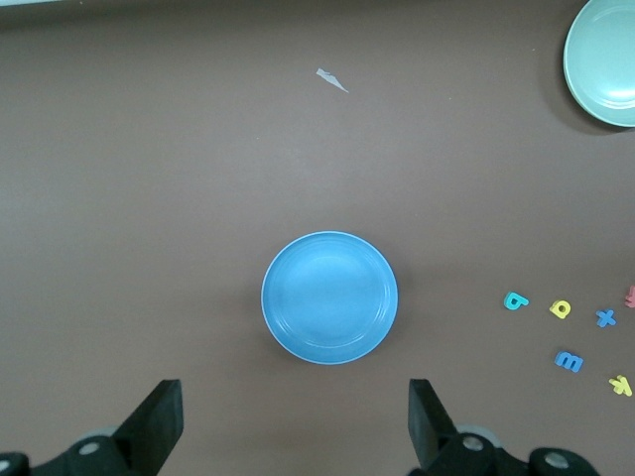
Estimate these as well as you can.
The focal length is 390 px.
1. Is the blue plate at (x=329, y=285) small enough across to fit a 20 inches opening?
Yes
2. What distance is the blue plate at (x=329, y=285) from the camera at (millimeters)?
575
